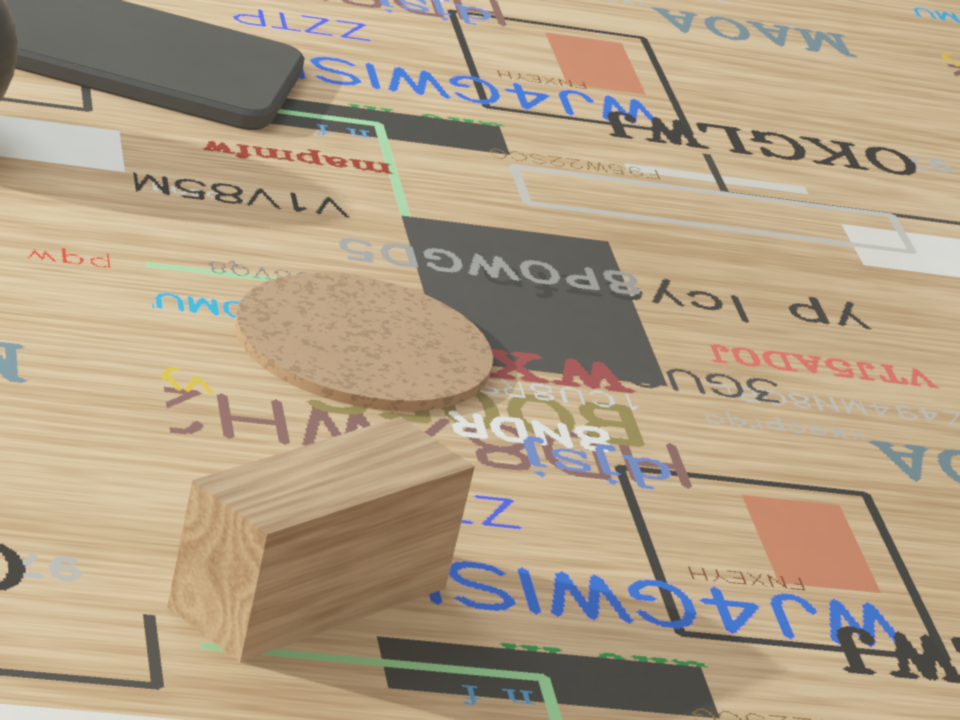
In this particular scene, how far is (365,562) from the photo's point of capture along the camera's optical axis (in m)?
0.941

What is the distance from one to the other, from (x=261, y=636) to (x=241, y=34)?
428mm

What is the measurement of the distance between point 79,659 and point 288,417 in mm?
165

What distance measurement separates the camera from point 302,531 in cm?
91.2

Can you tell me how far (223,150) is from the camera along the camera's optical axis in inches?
47.91

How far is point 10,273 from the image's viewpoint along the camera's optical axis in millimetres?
1095

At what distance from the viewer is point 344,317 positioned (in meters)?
1.109

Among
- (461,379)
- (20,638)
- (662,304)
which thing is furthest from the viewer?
(662,304)

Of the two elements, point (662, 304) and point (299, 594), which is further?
point (662, 304)

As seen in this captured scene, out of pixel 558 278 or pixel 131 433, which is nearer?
pixel 131 433

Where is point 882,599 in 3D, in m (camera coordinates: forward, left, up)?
(1.027, -0.124, -0.074)

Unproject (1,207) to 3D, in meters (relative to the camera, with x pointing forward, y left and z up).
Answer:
(1.137, 0.163, 0.052)

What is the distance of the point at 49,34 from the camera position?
1256 millimetres

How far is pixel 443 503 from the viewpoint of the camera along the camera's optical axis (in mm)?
956

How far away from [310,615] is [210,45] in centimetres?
40.0

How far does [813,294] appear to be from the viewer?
3.986ft

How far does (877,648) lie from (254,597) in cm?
20.3
